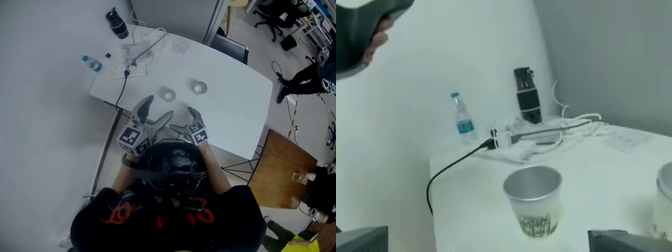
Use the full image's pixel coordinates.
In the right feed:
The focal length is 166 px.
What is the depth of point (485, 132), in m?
0.731
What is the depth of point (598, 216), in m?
0.211
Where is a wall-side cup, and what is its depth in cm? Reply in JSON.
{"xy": [534, 200], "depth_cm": 17.3}
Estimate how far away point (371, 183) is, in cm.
63.3
